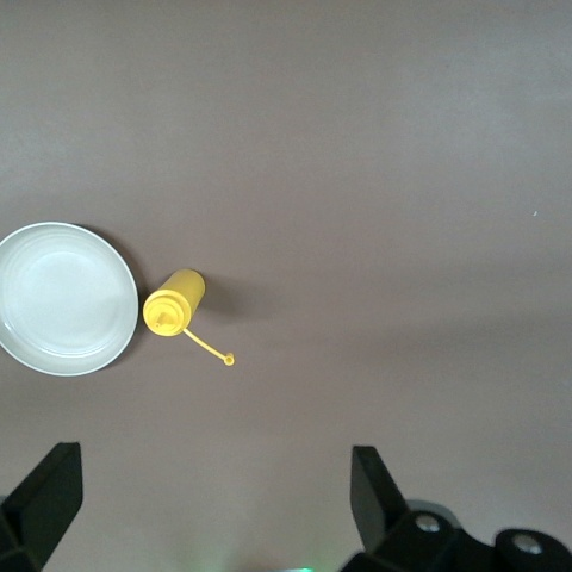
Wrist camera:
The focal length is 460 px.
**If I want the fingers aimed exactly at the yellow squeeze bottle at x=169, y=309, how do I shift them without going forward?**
Left by 63 mm / up by 8 mm

